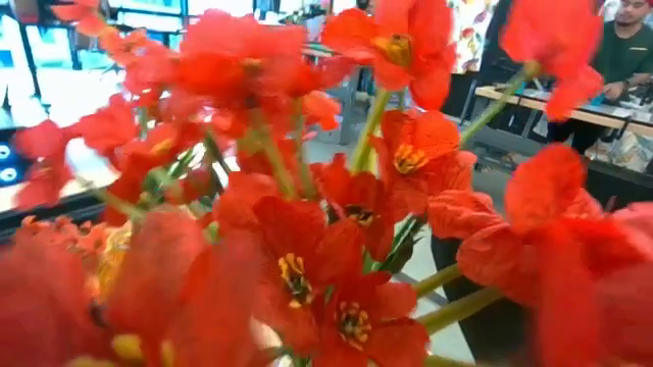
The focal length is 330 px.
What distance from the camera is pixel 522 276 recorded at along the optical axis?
0.219 ft

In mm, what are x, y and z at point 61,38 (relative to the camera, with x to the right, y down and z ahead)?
(-2730, -1477, 3394)

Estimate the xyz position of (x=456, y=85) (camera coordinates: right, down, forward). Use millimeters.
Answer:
(1899, -1381, 4764)

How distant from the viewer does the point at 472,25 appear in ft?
14.723

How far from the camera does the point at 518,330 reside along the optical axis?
6.8cm

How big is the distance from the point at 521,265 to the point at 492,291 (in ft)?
0.033

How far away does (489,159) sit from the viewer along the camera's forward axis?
2.772 metres

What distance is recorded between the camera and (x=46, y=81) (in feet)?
11.023

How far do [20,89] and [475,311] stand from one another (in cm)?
437.5

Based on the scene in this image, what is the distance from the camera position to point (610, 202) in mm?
1935

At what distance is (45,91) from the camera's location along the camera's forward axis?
3251mm

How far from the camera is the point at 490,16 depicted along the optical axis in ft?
14.205

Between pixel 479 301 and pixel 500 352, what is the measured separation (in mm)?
11

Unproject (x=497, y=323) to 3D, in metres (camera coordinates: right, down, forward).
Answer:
(0.039, 0.032, 0.074)

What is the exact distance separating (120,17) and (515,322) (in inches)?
187.42

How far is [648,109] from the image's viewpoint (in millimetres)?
2190
